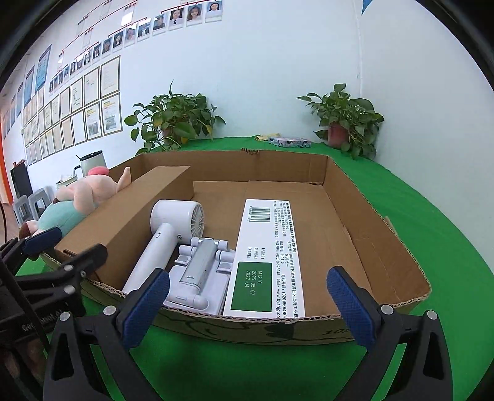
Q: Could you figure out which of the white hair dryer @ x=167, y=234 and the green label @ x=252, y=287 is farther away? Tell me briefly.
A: The white hair dryer, by depth.
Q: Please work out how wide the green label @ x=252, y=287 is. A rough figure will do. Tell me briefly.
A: Probably around 1 inch.
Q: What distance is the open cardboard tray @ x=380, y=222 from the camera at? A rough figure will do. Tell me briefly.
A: Looks like 7 inches.
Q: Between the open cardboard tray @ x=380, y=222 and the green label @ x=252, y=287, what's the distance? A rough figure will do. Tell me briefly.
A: Approximately 6 inches.
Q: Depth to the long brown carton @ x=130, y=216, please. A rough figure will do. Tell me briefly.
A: 7 inches.
